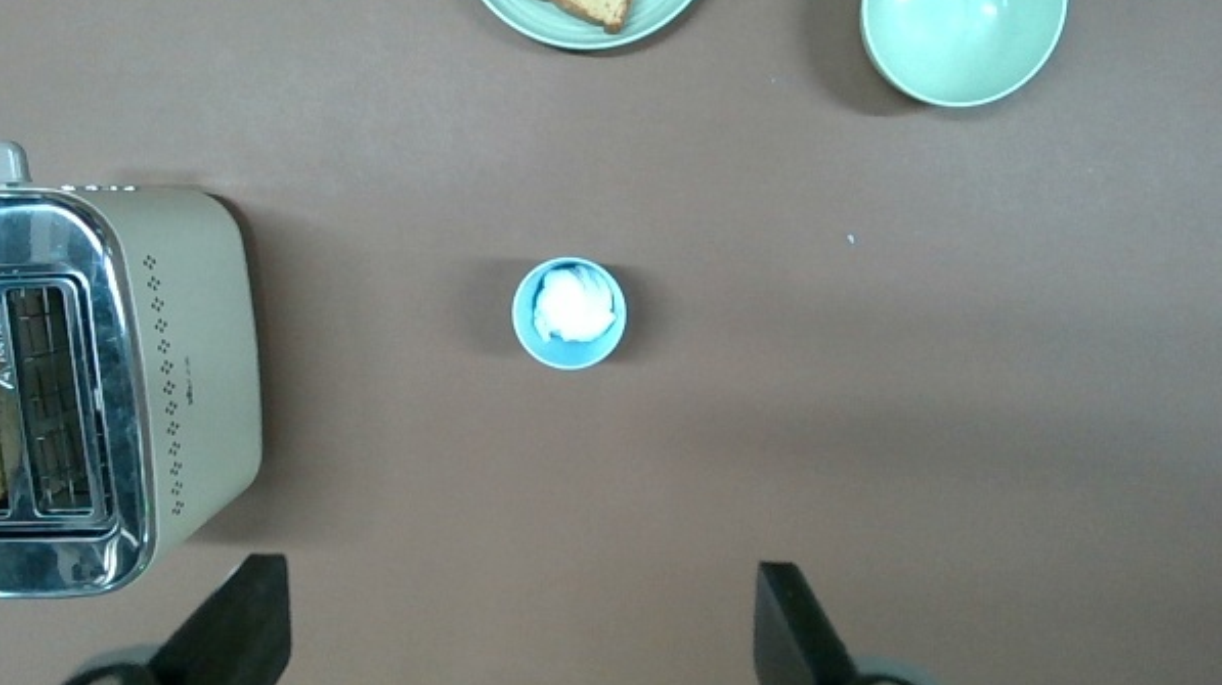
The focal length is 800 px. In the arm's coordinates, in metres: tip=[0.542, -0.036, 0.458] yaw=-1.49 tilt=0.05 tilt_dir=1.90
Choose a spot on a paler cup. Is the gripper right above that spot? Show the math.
Paler cup: pixel (572, 313)
Going straight down, the gripper lands at: (588, 329)
Offset right in the image: about -0.012 m
Offset up in the image: about 0.012 m
Image right, in the arm's axes = (cos(yaw), sin(yaw)) = (cos(-1.49), sin(-1.49)) = (0.081, -0.997)
Image up, in the arm's axes = (-sin(yaw), cos(yaw)) = (0.997, 0.081)
Move = offset right * image right + offset up * image up = -0.012 * (0.081, -0.997) + 0.012 * (0.997, 0.081) = (0.011, 0.013) m
Goal = tip + move = (0.542, -0.036) + (0.011, 0.013) = (0.553, -0.023) m
Length of the move = sqrt(0.011^2 + 0.013^2) = 0.017 m
Lined up (within 0.02 m)? 0.017 < 0.02, so yes
